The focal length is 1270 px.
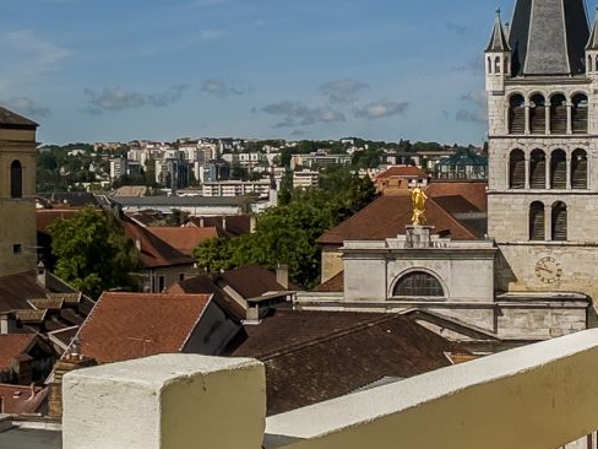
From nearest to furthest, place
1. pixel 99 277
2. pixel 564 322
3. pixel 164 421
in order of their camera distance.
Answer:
pixel 164 421, pixel 564 322, pixel 99 277

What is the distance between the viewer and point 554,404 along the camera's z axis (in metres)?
2.47

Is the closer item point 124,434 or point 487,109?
point 124,434

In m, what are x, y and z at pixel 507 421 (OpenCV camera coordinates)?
(0.38, 0.36, 2.29)

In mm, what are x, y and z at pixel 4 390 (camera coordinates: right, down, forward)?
(-6138, 3504, 27369)

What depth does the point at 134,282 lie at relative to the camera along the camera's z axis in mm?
58969

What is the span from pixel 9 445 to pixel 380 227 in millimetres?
28916

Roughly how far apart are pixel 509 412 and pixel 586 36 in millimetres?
40464

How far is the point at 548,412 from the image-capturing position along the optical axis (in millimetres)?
2445

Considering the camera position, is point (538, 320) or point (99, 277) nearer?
point (538, 320)

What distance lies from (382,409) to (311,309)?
106 feet

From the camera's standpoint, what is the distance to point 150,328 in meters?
29.0

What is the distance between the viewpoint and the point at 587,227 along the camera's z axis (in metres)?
40.5

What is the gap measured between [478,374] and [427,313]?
24589 mm

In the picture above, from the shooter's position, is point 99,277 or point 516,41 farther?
point 99,277

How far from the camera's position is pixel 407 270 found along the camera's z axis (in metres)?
36.7

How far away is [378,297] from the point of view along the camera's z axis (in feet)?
121

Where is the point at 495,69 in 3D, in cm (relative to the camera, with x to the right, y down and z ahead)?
(631, -497, 4088)

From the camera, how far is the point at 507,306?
36.2 meters

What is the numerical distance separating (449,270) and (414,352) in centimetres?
1725

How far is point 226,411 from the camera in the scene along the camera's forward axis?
1.61 m

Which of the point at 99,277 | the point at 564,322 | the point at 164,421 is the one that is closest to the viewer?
the point at 164,421

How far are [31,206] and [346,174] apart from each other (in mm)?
18366
